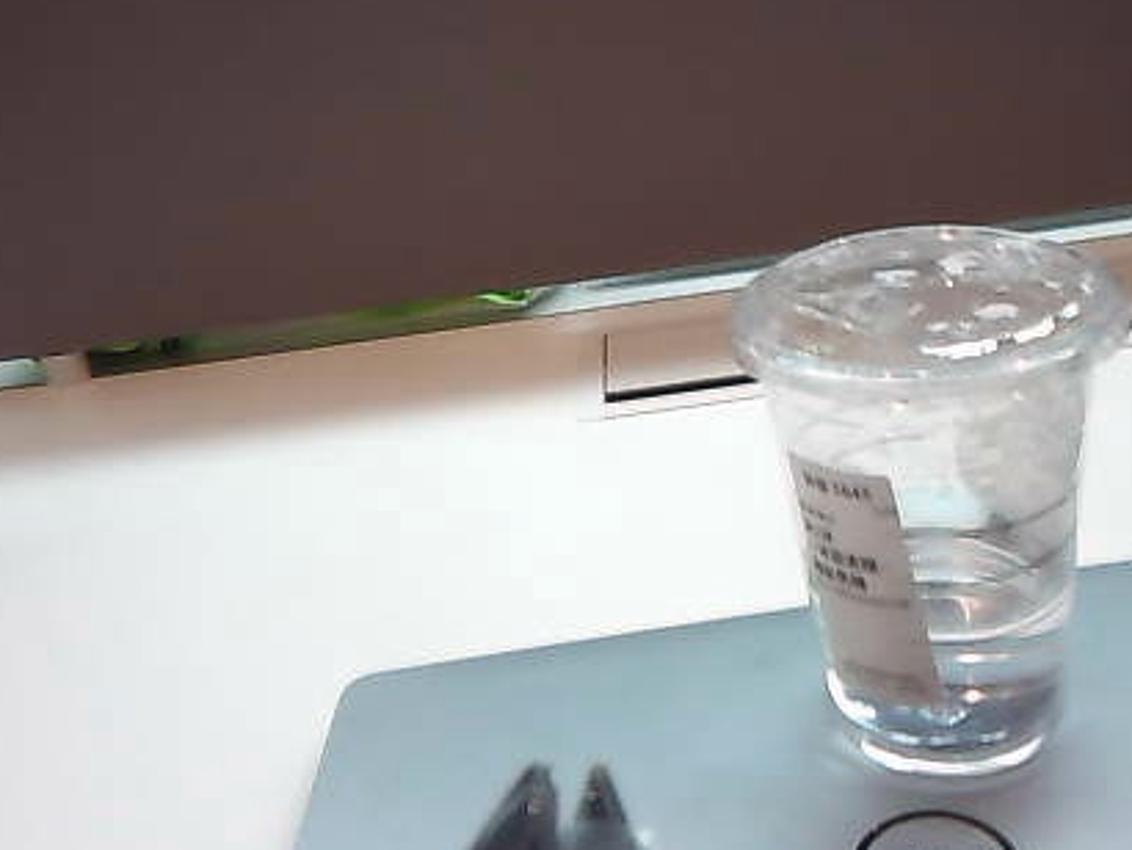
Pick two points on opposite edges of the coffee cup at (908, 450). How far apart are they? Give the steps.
Real span ≈ 14.9 cm
Endpoints: (855, 739), (949, 229)
Apparent span = √((949 − 855)² + (739 − 229)²) = 519 px
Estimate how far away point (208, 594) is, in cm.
51.1
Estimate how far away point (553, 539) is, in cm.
51.7
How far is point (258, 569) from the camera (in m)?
0.53
